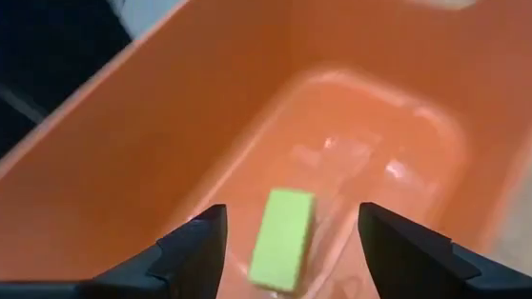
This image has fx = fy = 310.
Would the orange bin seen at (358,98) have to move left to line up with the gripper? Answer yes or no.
Yes

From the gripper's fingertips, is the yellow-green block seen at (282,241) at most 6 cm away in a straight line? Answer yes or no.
No

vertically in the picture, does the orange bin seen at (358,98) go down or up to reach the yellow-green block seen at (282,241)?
Down

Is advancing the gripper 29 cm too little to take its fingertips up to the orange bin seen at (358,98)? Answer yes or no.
No

